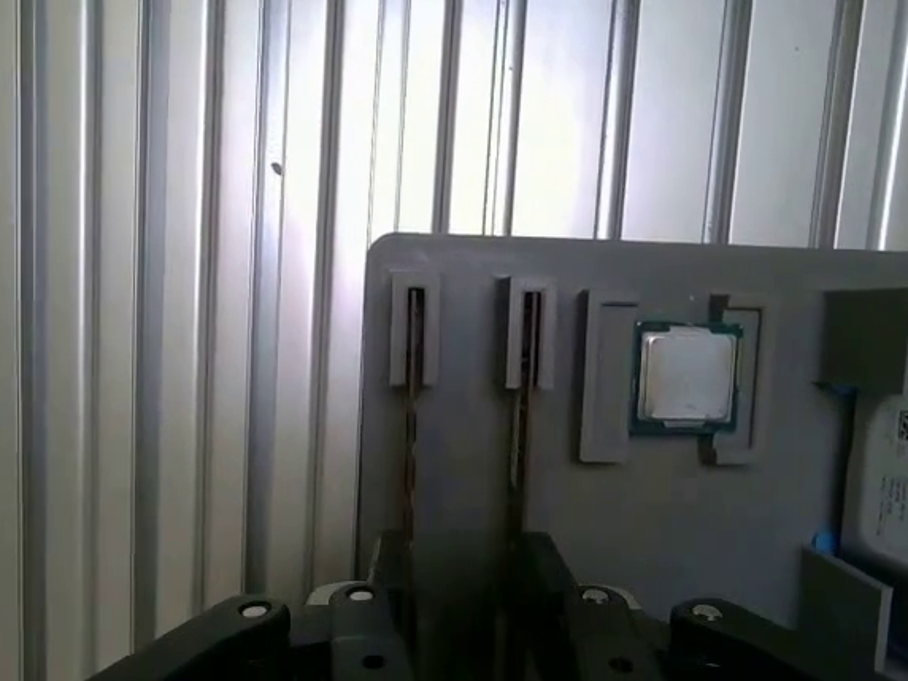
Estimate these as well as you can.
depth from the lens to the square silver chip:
0.21 m
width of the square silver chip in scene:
0.03 m
